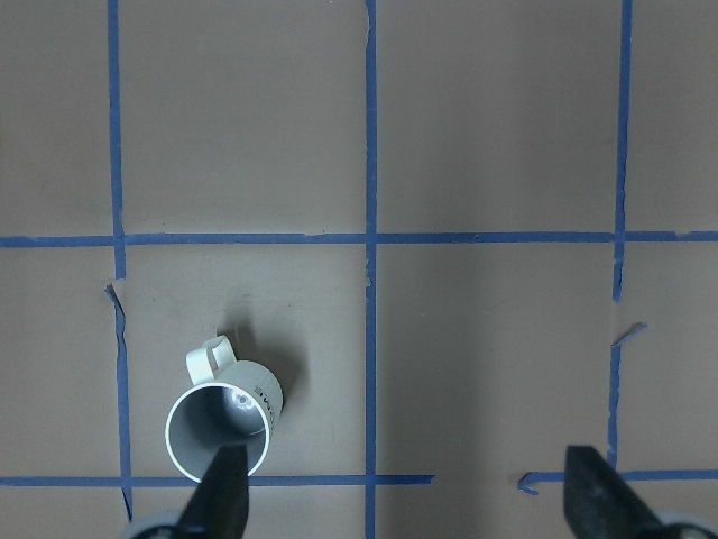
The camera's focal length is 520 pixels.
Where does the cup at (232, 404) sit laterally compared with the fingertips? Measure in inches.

left 5.4

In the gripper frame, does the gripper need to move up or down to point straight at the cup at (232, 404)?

down

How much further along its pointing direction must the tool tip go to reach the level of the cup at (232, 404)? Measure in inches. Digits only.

13.2

